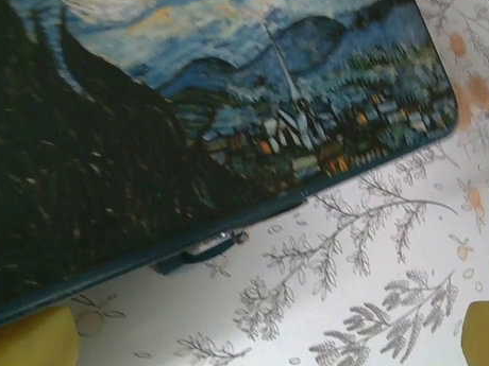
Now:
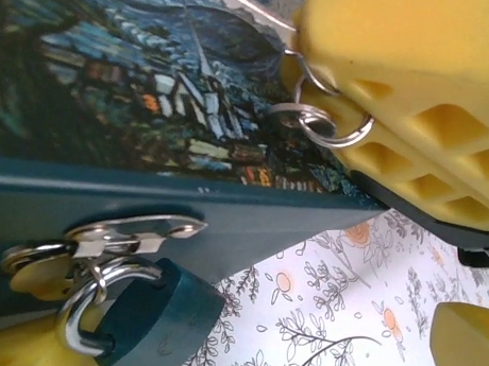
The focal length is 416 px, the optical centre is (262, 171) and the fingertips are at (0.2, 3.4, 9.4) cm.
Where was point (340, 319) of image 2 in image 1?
[419, 186]
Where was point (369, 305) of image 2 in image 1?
[453, 180]
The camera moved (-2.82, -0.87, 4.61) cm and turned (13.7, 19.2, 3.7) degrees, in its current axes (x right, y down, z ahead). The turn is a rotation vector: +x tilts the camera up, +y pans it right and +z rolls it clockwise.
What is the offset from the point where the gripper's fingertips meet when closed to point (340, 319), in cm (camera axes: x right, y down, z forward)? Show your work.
Match in image 1: (419, 186)
Lens distortion: small
With the camera's turn undone = (419, 186) rotated by (-13.7, -19.2, -3.7) degrees = (279, 279)
Shift in x = 279 - 340 = -61 px
Pixels from centre = 279 - 262 = 17 px
Depth = (focal length * move right - pixels from centre * move ahead) / shift = (416 * (-2.82) - 17 * 4.61) / (-61) = (-1173.12 - 78.37) / (-61) = -1251.49 / (-61) = 20.5 cm
Right of the camera = (x - centre x) * depth / focal length = (340 - 262) * 20.5 / 416 = 3.8 cm
Down from the camera = (y - centre y) * depth / focal length = (319 - 171) * 20.5 / 416 = 7.3 cm
Offset = (right, down, depth) - fingertips = (3.8, 7.3, 20.5) - (0.2, 3.4, 9.4) = (3.6, 3.9, 11.1) cm
Would closing now pinch that exact spot? no
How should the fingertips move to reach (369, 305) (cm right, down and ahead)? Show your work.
Match in image 1: (453, 180)
Lens distortion: small
With the camera's turn undone = (453, 180) rotated by (-13.7, -19.2, -3.7) degrees = (308, 270)
Shift in x = 308 - 369 = -61 px
Pixels from centre = 308 - 262 = 46 px
Depth = (focal length * move right - pixels from centre * move ahead) / shift = (416 * (-2.82) - 46 * 4.61) / (-61) = (-1173.12 - 212.06) / (-61) = -1385.18 / (-61) = 22.7 cm
Right of the camera = (x - centre x) * depth / focal length = (369 - 262) * 22.7 / 416 = 5.8 cm
Down from the camera = (y - centre y) * depth / focal length = (305 - 171) * 22.7 / 416 = 7.3 cm
Offset = (right, down, depth) - fingertips = (5.8, 7.3, 22.7) - (0.2, 3.4, 9.4) = (5.6, 3.9, 13.3) cm
Would closing now pinch that exact spot? no
